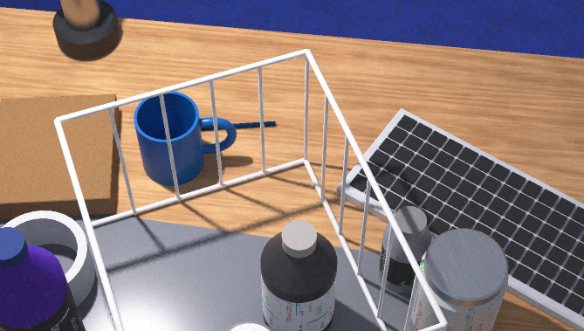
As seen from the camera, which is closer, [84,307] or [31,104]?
[84,307]

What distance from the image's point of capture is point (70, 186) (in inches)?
40.34

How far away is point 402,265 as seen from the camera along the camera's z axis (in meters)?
0.94

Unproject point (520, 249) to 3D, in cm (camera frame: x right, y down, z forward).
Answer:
(22.8, 8.4, 99.7)

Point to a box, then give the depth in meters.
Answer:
(41,160), 1.043 meters

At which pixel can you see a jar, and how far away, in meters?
(462,287), 0.872 meters

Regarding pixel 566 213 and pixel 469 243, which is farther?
pixel 566 213

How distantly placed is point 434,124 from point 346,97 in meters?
0.10

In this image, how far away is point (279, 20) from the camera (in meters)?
2.14

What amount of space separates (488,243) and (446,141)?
0.20 metres

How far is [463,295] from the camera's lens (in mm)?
868

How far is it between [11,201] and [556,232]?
549mm

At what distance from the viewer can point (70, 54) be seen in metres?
1.16

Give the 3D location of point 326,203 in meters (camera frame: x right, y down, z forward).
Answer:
(0.035, 0.039, 1.041)

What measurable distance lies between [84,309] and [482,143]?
45.6cm

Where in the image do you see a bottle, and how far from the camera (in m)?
(298, 284), 0.869 m

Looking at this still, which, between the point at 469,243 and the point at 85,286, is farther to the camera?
the point at 85,286

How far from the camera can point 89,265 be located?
973mm

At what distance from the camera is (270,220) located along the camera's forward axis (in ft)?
3.40

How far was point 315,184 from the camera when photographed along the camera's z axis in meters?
1.05
